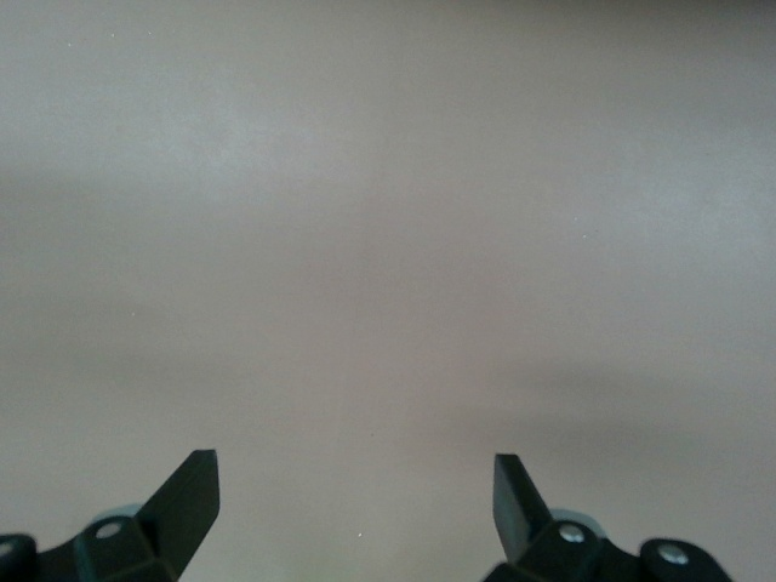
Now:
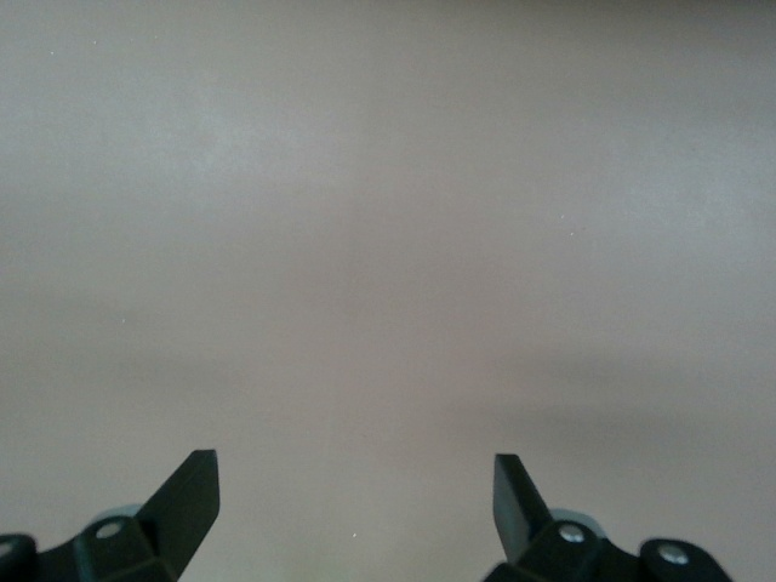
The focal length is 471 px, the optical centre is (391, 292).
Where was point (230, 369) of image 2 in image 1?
[239, 364]
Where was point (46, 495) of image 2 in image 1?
[50, 488]
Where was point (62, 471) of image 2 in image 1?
[66, 464]
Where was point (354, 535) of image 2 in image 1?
[360, 535]
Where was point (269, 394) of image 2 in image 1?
[278, 391]
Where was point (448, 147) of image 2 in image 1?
[463, 146]
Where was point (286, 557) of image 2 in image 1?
[290, 556]
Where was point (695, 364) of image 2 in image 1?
[705, 368]
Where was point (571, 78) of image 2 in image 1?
[587, 80]
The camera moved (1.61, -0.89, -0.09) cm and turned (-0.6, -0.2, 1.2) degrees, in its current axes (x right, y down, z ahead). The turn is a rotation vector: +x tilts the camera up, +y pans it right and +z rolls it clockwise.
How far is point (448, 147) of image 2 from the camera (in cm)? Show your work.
Same point in image 1: (463, 146)
Lens distortion: small
Without the rotation = (463, 146) rotated by (0.6, 0.2, -1.2) degrees = (462, 139)
Disparity in x = 462 - 448 = 14 px
Pixels from centre = 462 - 391 = 71 px
Depth = (focal length · move right - pixels from centre · move ahead) / disparity = (471 · 1.61 - 71 · (-0.09)) / 14 = (758.31 - (-6.39)) / 14 = 764.7 / 14 = 54.6 cm
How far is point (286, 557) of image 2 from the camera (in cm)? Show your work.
Same point in image 1: (290, 556)
Lens distortion: small
Without the rotation = (290, 556) rotated by (0.6, 0.2, -1.2) degrees = (298, 551)
Disparity in x = 298 - 286 = 12 px
Pixels from centre = 298 - 391 = -93 px
Depth = (focal length · move right - pixels from centre · move ahead) / disparity = (471 · 1.61 - (-93) · (-0.09)) / 12 = (758.31 - 8.37) / 12 = 749.94 / 12 = 62.5 cm
